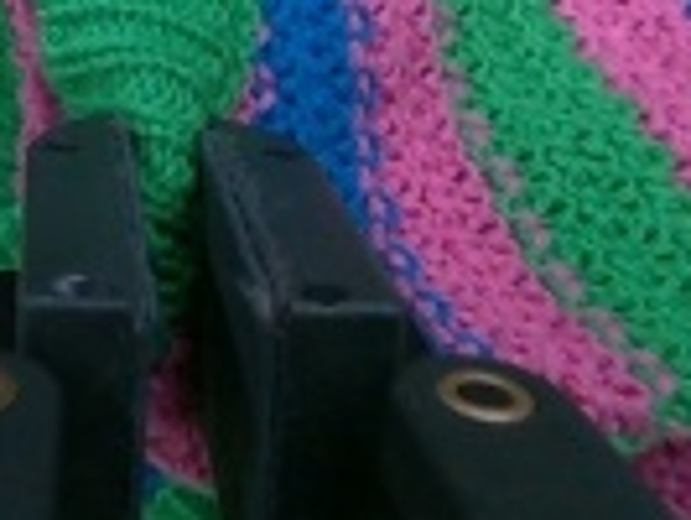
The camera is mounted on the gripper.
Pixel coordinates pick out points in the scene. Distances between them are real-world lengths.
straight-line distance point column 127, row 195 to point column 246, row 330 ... 0.6 in
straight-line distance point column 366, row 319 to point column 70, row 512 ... 0.9 in
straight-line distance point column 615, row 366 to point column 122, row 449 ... 1.7 in
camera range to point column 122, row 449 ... 2.9 in
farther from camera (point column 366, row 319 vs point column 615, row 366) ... Point column 615, row 366
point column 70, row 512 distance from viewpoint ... 2.9 in
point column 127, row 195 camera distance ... 3.3 in
